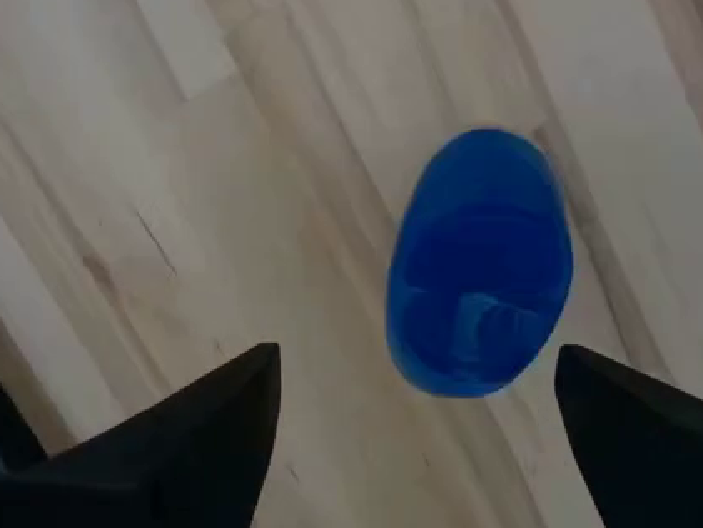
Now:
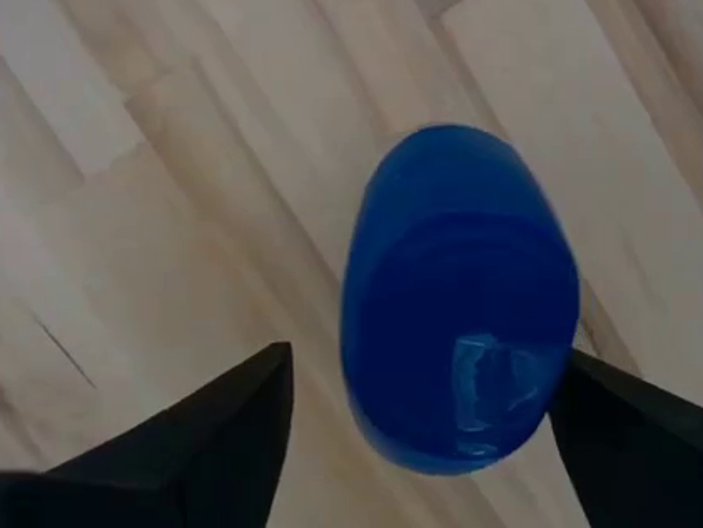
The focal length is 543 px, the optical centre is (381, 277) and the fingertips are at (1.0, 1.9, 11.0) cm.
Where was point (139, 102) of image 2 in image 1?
[236, 39]
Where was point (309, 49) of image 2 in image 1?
[386, 10]
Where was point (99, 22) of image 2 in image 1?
out of view
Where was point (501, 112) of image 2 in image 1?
[554, 86]
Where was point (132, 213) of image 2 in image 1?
[223, 134]
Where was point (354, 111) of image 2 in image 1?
[421, 74]
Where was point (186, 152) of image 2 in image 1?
[271, 88]
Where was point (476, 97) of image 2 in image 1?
[532, 68]
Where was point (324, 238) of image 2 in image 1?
[386, 186]
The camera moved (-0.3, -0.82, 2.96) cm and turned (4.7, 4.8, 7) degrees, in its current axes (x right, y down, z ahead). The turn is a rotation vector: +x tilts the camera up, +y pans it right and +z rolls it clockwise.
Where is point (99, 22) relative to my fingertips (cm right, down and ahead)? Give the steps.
In image 1: out of view, so can't triangulate
Depth ≈ 16.1 cm
Right of the camera = (x − centre x) × depth ÷ focal length = (99 − 381) × 16.1 ÷ 543 = -8.4 cm
Down from the camera = (y − centre y) × depth ÷ focal length = (22 − 277) × 16.1 ÷ 543 = -7.6 cm
From the fingertips = (right, down, depth) − fingertips = (-8.4, -7.6, 16.1) − (1.0, 1.9, 11.0) = (-9.4, -9.5, 5.1) cm
Is that point where the fingertips would close? no
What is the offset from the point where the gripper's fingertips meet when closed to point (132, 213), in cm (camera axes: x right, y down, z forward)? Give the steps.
In image 1: (223, 134)
Lens distortion: small
Without the rotation = (223, 134) rotated by (-4.7, -4.8, -7) degrees = (162, 200)
Disparity in x = 162 − 132 = 30 px
Pixels from centre = 162 − 381 = -219 px
Depth = (focal length × move right − pixels from centre × move ahead) ÷ disparity = (543 × (-0.3) − (-219) × 2.96) ÷ 30 = (-162.9 − (-648.24)) ÷ 30 = 485.34 ÷ 30 = 16.2 cm
Right of the camera = (x − centre x) × depth ÷ focal length = (132 − 381) × 16.2 ÷ 543 = -7.4 cm
Down from the camera = (y − centre y) × depth ÷ focal length = (213 − 277) × 16.2 ÷ 543 = -1.9 cm
From the fingertips = (right, down, depth) − fingertips = (-7.4, -1.9, 16.2) − (1.0, 1.9, 11.0) = (-8.4, -3.8, 5.2) cm
Is that point where the fingertips would close? no
